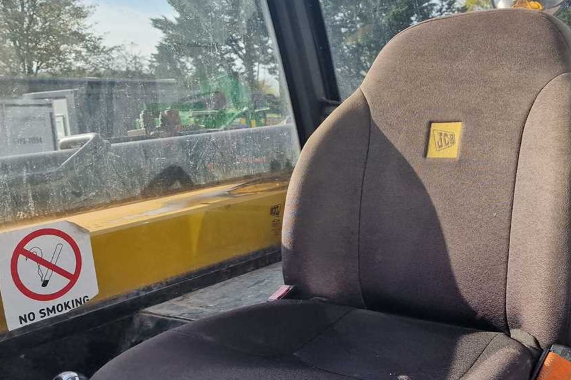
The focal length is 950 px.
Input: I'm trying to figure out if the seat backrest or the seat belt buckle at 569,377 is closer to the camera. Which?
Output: the seat belt buckle
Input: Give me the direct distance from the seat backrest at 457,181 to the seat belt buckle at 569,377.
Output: 315 mm
